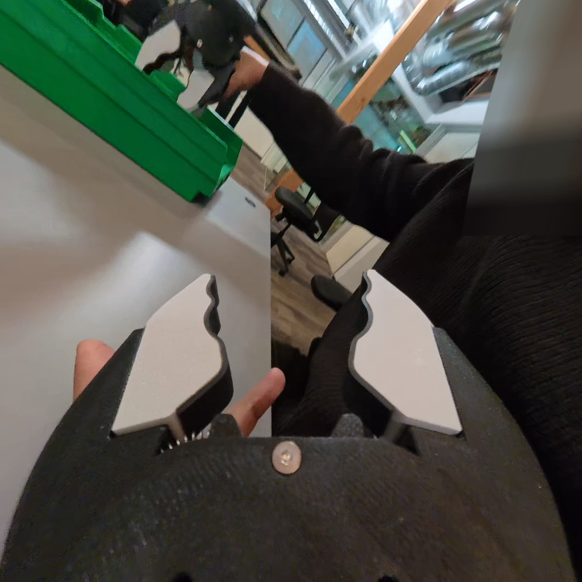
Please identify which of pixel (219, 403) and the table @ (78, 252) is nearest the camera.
pixel (219, 403)
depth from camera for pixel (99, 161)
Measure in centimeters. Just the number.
28.8
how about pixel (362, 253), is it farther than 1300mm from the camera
Yes.
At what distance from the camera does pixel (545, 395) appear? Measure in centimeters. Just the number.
17.5
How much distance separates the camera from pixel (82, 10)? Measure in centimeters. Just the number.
36.8
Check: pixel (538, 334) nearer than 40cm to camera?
Yes.
